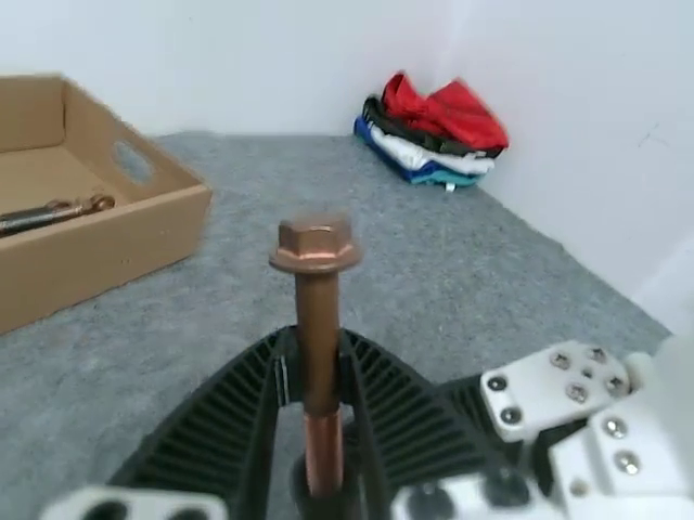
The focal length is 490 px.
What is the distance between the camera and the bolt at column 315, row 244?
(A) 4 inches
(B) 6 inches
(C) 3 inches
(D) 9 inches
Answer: A
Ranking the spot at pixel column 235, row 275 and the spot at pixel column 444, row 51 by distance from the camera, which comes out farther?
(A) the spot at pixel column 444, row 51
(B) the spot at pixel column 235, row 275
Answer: A
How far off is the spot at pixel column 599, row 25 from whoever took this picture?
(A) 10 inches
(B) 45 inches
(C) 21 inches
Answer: C
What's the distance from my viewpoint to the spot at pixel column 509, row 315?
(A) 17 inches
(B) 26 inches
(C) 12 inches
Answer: A
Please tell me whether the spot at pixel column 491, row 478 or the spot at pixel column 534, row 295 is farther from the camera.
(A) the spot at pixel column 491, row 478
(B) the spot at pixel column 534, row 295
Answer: B
